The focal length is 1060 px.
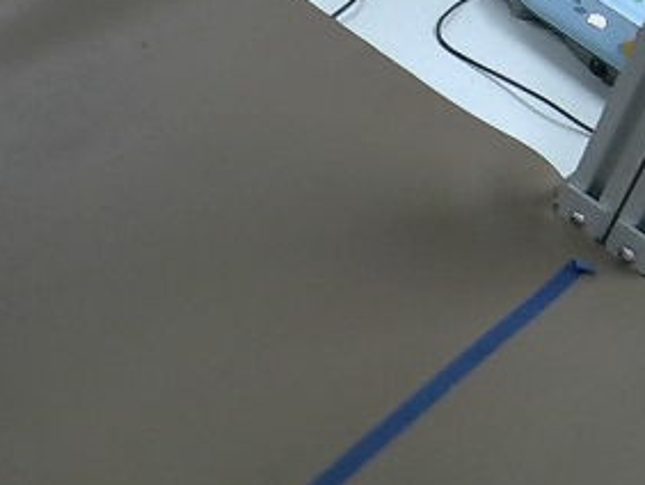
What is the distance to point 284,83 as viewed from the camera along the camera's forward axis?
0.72 meters

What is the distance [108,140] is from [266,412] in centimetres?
22.1

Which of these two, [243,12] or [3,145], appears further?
[243,12]

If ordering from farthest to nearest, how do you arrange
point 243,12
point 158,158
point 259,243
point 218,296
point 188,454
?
point 243,12 → point 158,158 → point 259,243 → point 218,296 → point 188,454

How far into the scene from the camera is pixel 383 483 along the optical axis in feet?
1.59

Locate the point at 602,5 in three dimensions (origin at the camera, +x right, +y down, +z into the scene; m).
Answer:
(0.228, -0.192, 0.865)

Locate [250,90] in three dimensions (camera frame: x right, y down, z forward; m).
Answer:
(-0.048, -0.101, 0.706)

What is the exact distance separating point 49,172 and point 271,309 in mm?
157

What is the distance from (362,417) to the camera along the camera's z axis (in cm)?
51.3

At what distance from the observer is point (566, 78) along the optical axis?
0.84 meters

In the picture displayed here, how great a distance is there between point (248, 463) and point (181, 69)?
321 millimetres

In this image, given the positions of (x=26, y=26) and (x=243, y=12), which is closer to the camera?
(x=26, y=26)

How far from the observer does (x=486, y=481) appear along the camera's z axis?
0.50 meters

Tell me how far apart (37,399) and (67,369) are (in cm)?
2.3

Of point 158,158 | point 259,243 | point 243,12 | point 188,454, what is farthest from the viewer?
point 243,12

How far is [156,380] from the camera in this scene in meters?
0.50

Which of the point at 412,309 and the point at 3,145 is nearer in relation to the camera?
the point at 412,309

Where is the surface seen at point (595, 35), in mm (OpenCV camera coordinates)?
(214, -162, 834)

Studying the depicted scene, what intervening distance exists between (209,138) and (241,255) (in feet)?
0.35

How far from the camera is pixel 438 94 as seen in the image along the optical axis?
754mm

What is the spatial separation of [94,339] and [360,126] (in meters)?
0.26

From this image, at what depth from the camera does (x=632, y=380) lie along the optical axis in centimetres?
56.6

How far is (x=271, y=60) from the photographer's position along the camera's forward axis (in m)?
0.74
